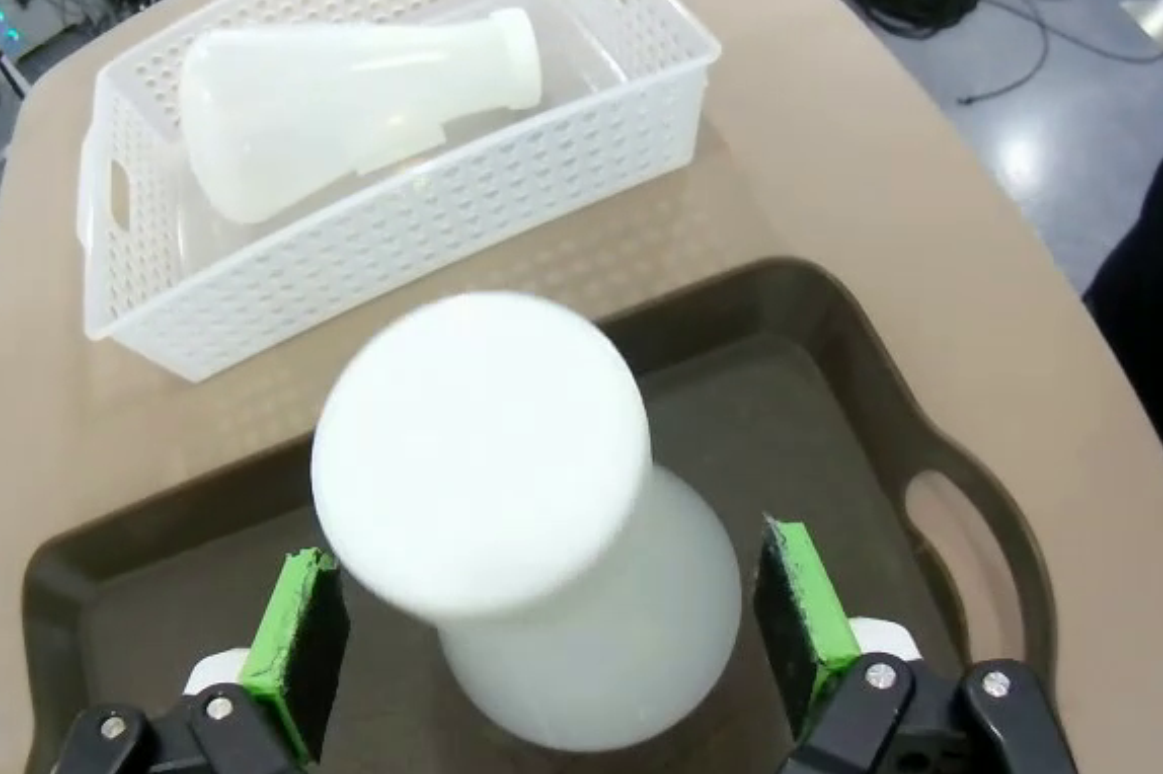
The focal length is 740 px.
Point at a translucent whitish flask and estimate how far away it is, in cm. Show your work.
Position in the image: (491, 495)
Endpoints: (396, 604), (649, 455)
Size in the image = sqrt((649 - 396)^2 + (604 - 455)^2) = 294 px
Actual size ≈ 4.2 cm
Distance = focal length * actual size / size in the image = 740 * 4.2 / 294 = 10.6 cm
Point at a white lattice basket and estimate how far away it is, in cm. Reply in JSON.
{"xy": [627, 55], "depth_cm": 34.4}
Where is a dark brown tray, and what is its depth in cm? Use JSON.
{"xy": [785, 414], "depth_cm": 27.5}
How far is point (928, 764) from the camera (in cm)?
8.3
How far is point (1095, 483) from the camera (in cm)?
23.9
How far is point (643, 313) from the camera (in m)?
0.27
